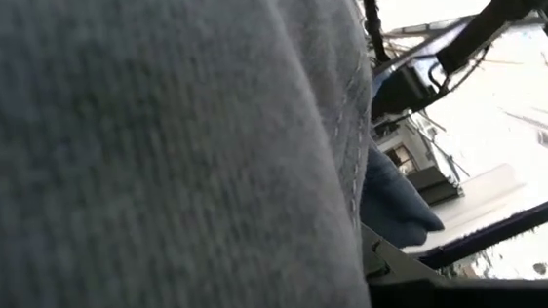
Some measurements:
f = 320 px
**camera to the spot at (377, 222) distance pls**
201 millimeters from the camera.

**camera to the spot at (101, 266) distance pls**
42 millimeters from the camera.

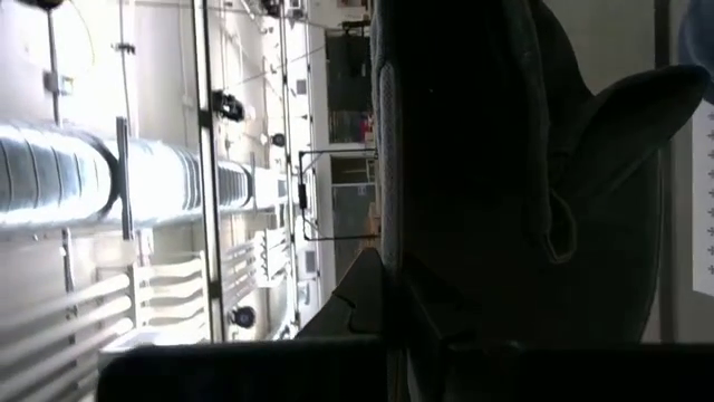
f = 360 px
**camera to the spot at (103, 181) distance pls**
1792 millimeters from the camera.

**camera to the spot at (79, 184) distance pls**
1654 millimeters from the camera.

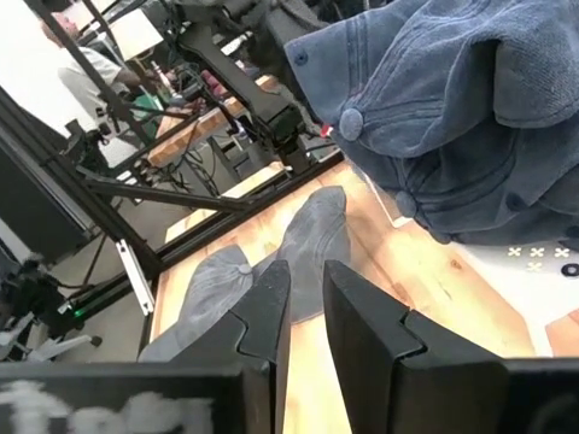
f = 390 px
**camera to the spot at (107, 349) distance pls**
2568 millimeters from the camera.

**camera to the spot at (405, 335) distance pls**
66 millimeters from the camera.

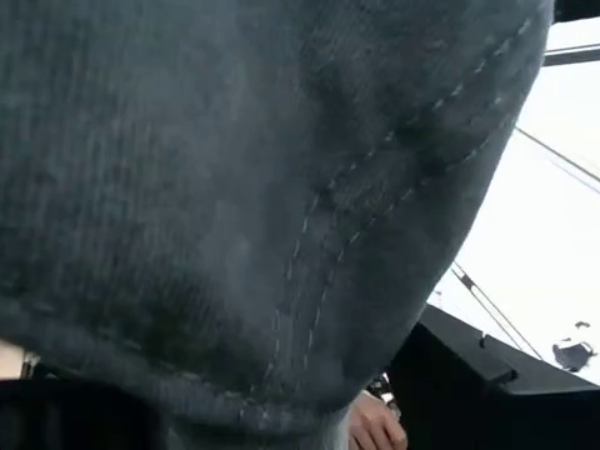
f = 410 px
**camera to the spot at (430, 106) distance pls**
68 millimeters from the camera.

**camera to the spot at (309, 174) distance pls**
69 millimeters from the camera.

